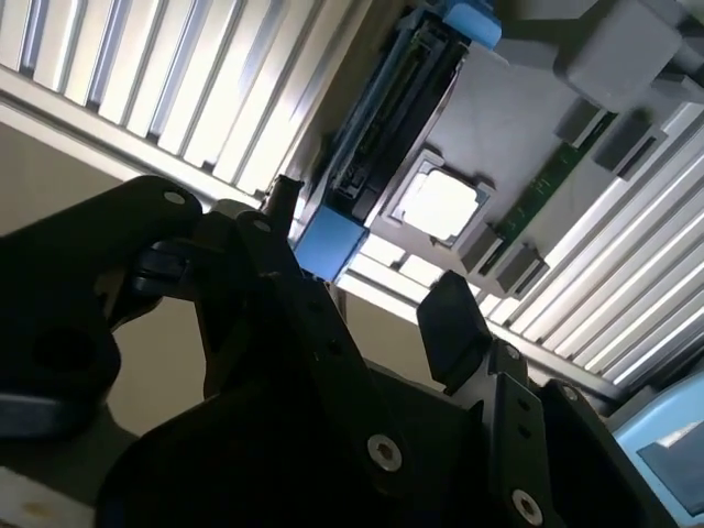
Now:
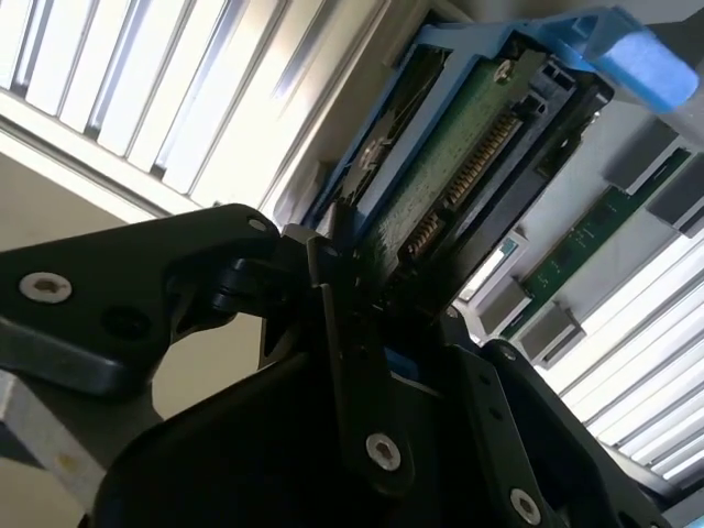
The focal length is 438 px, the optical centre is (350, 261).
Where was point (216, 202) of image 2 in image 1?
[204, 162]
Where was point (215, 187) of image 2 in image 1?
[204, 149]
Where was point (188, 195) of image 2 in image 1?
[181, 156]
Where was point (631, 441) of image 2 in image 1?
[583, 352]
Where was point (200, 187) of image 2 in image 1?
[191, 149]
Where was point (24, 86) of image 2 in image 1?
[30, 68]
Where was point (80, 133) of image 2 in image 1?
[83, 106]
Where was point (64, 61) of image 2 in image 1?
[63, 43]
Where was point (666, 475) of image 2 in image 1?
[615, 381]
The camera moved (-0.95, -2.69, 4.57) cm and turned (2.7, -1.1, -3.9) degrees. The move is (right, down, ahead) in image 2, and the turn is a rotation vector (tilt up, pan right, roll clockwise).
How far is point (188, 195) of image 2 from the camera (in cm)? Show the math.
Match in image 1: (181, 156)
Lens distortion: small
With the camera's turn undone = (181, 156) rotated by (-2.7, 1.1, 3.9) degrees = (199, 168)
Disparity in y = 168 - 195 = -27 px
Pixels from centre = 168 - 261 = -93 px
Depth = (focal length * move down - pixels from centre * move ahead) / disparity = (438 * (-2.69) - (-93) * 4.57) / (-27) = (-1178.22 - (-425.01)) / (-27) = -753.21 / (-27) = 27.9 cm
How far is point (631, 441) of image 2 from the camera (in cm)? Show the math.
Match in image 1: (583, 352)
Lens distortion: small
With the camera's turn undone = (583, 352) rotated by (-2.7, 1.1, 3.9) degrees = (589, 391)
Disparity in y = 391 - 441 = -50 px
Pixels from centre = 391 - 261 = 130 px
Depth = (focal length * move down - pixels from centre * move ahead) / disparity = (438 * (-2.69) - 130 * 4.57) / (-50) = (-1178.22 - 594.1) / (-50) = -1772.32 / (-50) = 35.4 cm
